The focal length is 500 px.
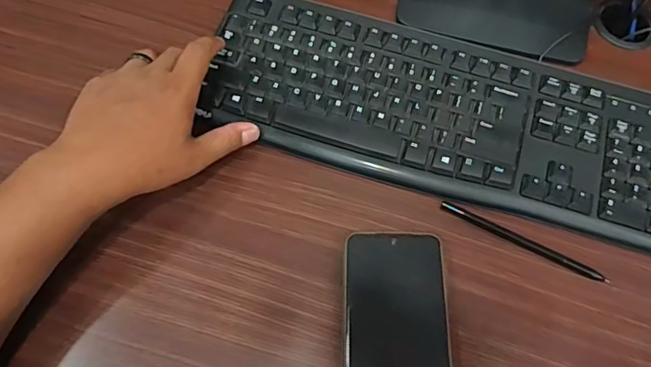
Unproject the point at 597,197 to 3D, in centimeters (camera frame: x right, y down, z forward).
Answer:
(22.3, 1.1, 39.3)

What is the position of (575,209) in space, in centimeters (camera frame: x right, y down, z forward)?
(20.4, 2.1, 39.3)

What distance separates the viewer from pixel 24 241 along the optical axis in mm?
320

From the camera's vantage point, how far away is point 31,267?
13.08 inches

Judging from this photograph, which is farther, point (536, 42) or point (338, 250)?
point (536, 42)

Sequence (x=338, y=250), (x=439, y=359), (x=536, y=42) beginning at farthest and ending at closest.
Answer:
(x=536, y=42) > (x=338, y=250) > (x=439, y=359)

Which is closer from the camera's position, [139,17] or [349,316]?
[349,316]

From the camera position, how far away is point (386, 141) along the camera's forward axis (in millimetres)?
414

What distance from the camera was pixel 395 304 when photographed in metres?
0.37

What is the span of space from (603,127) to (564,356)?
194 mm

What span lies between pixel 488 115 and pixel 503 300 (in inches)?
6.09

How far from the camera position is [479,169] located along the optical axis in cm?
40.4

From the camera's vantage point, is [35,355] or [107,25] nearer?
[35,355]

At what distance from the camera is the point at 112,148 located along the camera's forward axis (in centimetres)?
34.4

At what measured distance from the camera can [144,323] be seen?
379 millimetres

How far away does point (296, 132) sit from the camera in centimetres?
42.4

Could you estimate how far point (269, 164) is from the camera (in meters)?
0.42

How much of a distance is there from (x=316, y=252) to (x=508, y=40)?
27.1 centimetres

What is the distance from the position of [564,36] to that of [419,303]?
0.30 metres

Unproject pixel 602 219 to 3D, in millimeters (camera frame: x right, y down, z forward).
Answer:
(224, 28, 389)

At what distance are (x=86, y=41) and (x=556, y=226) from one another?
45.8 cm

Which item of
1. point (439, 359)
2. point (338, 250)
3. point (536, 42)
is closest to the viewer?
point (439, 359)

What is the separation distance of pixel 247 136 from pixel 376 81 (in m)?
0.12
